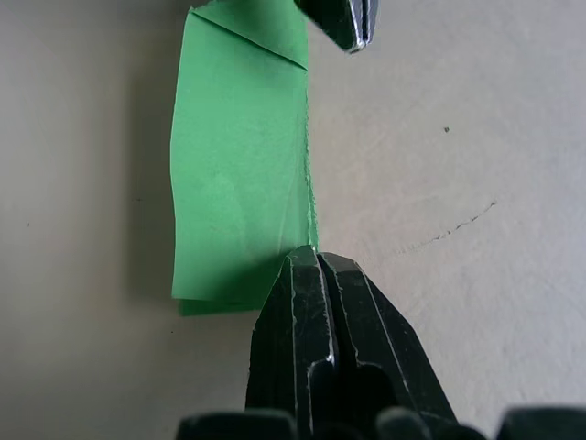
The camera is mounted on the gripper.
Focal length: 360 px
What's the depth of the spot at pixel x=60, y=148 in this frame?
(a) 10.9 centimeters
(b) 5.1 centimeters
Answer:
a
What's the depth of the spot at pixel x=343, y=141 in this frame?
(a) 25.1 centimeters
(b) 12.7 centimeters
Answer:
b
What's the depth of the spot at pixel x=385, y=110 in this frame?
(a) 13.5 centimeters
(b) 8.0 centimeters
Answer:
a
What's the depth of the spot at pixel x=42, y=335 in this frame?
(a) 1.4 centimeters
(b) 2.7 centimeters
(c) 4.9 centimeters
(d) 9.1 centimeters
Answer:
d
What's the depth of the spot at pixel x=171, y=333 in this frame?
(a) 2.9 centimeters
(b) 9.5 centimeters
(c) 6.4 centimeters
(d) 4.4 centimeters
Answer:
b
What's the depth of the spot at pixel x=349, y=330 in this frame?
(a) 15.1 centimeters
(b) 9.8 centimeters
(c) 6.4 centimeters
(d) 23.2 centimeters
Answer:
c
